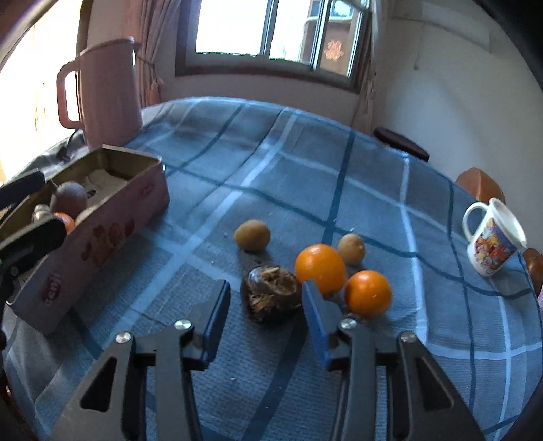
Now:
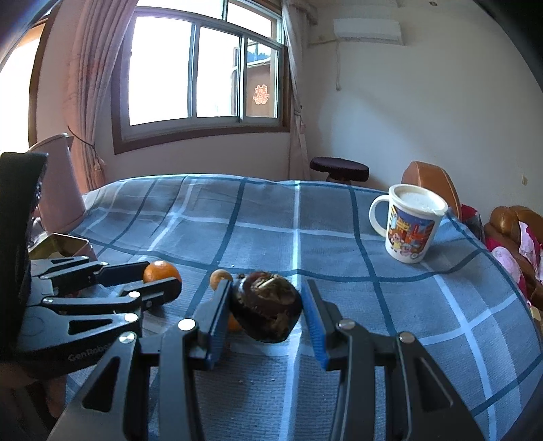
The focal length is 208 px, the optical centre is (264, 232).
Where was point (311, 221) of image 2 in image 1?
[415, 201]
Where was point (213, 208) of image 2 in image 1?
[319, 153]
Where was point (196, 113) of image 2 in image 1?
[269, 52]
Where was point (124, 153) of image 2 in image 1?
[185, 77]
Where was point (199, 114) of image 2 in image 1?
[271, 54]
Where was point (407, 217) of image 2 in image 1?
[501, 235]
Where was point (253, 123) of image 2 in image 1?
[324, 76]
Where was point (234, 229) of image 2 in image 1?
[344, 185]
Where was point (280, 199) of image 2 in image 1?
[389, 168]
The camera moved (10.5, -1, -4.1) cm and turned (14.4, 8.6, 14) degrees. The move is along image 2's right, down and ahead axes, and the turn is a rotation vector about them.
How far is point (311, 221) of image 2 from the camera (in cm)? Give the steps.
In image 1: (415, 201)
Lens distortion: too large to triangulate
Depth by eye: about 34.0 cm
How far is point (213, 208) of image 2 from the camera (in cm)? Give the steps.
In image 1: (319, 153)
Lens distortion: too large to triangulate
Depth by eye: about 35.8 cm
